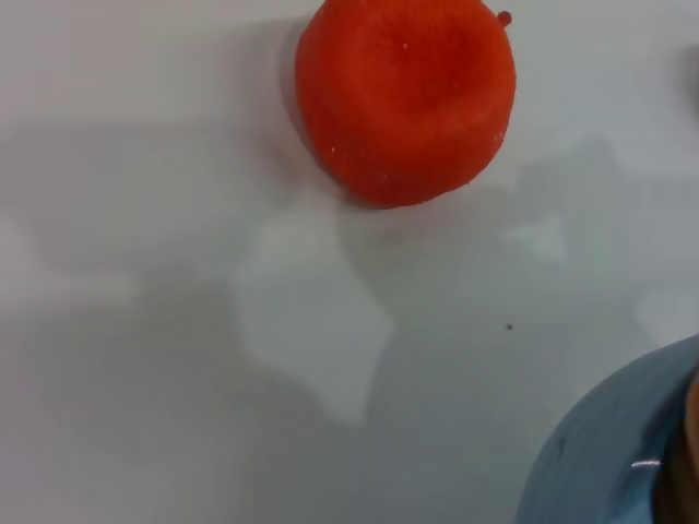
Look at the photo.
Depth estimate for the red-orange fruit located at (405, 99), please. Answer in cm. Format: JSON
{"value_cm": 22.6}
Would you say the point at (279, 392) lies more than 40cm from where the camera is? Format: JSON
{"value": false}
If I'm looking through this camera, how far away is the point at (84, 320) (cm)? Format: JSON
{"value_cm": 21.9}
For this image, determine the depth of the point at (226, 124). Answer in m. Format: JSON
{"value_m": 0.255}
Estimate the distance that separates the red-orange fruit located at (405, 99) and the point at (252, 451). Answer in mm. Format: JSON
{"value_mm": 129}
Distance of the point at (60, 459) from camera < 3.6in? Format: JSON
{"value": false}
